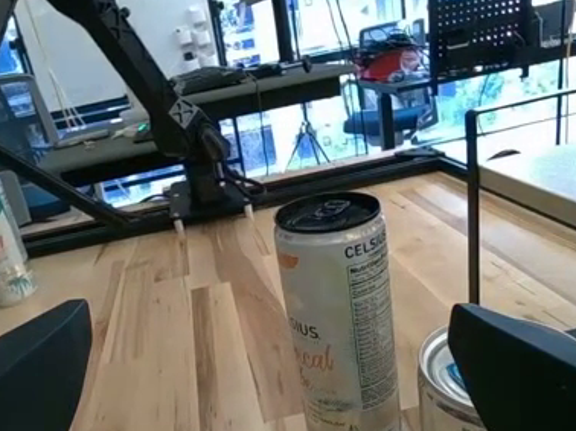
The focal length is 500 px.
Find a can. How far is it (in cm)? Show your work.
Location: (329, 226)
Opposite edges: (292, 338), (392, 328)
Span in the image = sqrt((392 - 292)^2 + (338 - 328)^2) = 100 px
True span: about 5.1 cm
Distance = focal length * true span / span in the image = 500 * 5.1 / 100 = 25.5 cm
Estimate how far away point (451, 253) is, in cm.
51.8
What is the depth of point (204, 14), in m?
3.150
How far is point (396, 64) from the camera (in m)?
2.641
